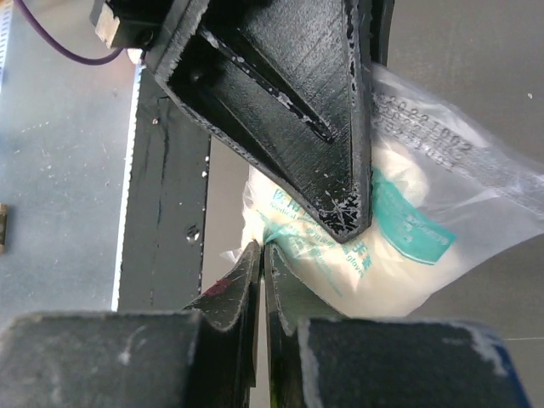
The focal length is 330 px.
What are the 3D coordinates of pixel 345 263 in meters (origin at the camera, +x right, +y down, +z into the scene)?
(0.030, 0.023, 0.136)

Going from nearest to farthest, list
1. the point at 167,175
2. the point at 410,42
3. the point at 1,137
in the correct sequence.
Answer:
the point at 410,42 < the point at 167,175 < the point at 1,137

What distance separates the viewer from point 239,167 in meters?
0.345

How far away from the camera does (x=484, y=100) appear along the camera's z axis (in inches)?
9.86

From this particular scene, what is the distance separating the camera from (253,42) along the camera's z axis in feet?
0.325

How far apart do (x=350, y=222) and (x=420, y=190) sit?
0.082ft

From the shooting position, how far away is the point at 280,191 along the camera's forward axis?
133mm

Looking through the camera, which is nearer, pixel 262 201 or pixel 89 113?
pixel 262 201

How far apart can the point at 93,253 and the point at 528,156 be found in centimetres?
46.4

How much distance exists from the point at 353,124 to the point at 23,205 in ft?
1.907

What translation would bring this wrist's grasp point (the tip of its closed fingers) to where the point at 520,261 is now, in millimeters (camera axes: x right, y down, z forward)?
(176, 18, 79)

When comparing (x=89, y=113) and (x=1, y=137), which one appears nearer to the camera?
(x=89, y=113)

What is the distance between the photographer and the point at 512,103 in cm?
24.2

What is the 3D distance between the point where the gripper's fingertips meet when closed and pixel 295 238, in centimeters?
1.9

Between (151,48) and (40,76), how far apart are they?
57.6cm

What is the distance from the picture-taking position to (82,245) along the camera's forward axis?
43.8 cm

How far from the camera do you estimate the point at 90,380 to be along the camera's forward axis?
0.030 metres

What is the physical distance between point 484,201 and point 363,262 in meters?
0.047

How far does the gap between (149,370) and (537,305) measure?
27.5 centimetres

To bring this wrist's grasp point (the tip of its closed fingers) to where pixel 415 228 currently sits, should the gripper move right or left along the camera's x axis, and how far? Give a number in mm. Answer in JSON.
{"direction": "right", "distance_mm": 53}

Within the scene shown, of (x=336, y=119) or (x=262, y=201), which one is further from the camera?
(x=262, y=201)

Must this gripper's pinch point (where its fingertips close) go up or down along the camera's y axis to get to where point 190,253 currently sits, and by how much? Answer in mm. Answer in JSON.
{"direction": "down", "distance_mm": 30}

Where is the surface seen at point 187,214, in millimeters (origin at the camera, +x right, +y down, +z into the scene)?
(-92, 9, 365)

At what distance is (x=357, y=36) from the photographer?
8.4 cm

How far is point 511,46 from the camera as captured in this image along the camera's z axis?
0.247 metres

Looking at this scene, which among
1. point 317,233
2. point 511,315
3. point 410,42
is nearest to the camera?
point 317,233

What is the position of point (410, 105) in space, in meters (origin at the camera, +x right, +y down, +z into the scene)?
(0.042, -0.031, 0.101)
